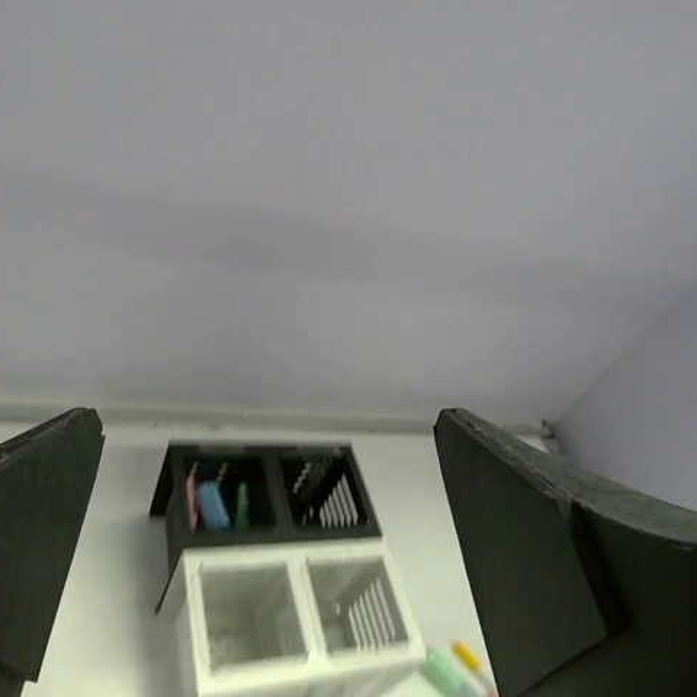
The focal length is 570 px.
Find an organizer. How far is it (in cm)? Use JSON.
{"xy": [273, 620], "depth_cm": 48.7}
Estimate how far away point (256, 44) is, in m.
0.452
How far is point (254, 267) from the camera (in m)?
0.609
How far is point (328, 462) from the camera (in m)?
0.579
